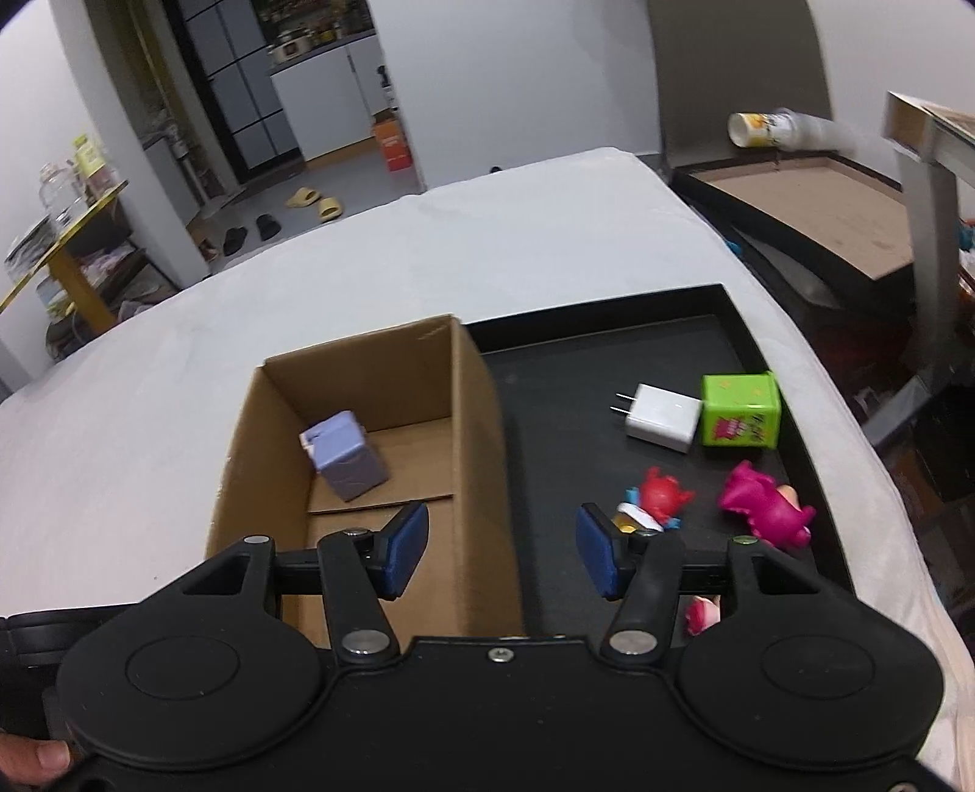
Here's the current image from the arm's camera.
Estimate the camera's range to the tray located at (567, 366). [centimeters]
It's about 36.3 cm away.
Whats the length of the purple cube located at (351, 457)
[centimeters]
5.8 cm end to end.
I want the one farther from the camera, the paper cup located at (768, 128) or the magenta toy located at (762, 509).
It's the paper cup.
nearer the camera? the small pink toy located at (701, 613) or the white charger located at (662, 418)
The small pink toy is the nearer one.
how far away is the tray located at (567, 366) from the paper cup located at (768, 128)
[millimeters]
approx 619 mm
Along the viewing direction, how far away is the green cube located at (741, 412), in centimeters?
The camera is 25.7 cm from the green cube located at (741, 412).
